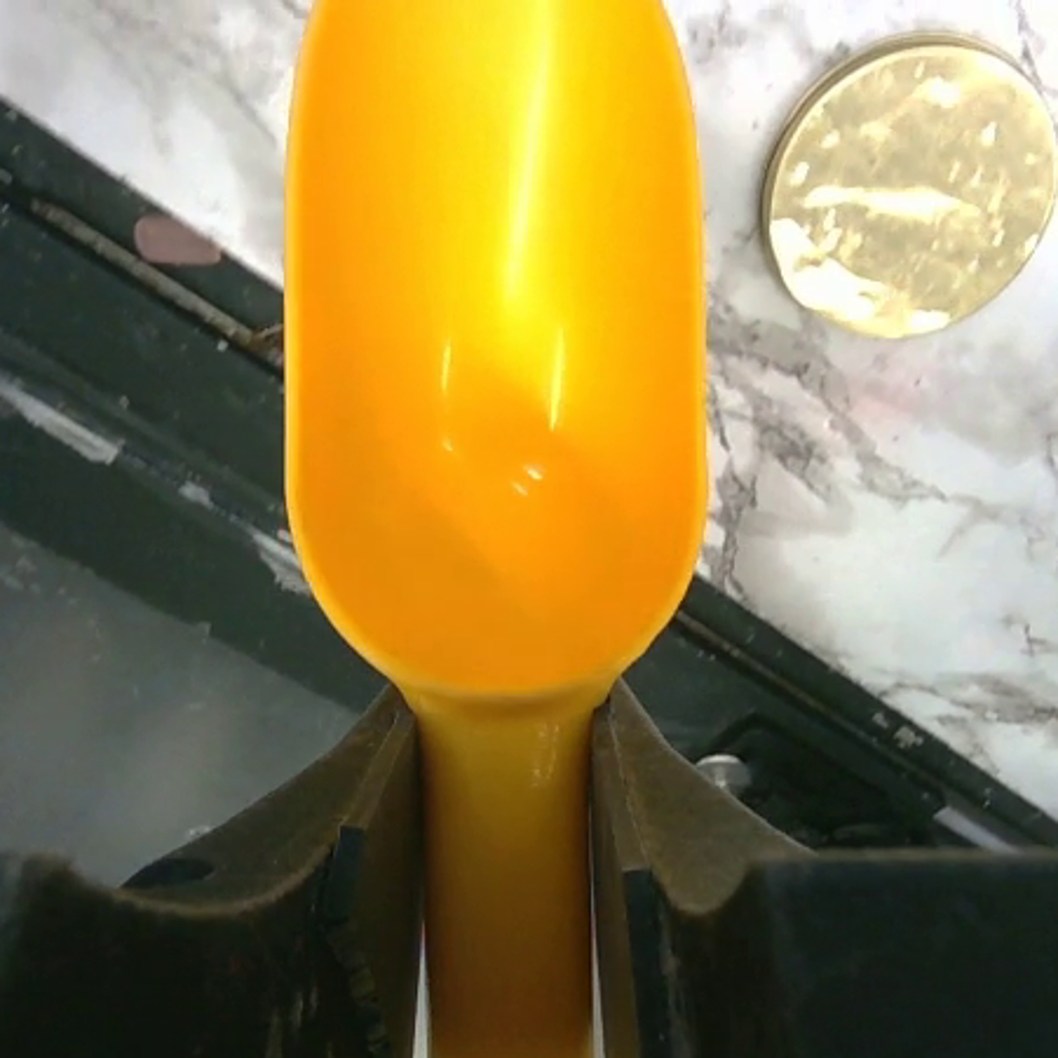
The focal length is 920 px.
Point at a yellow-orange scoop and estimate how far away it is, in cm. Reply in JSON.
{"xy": [496, 353], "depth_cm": 14.2}
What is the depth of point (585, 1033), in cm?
12.5
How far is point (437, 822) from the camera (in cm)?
12.1
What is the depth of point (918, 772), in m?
0.42
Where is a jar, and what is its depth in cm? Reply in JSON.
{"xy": [911, 184], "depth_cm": 26.5}
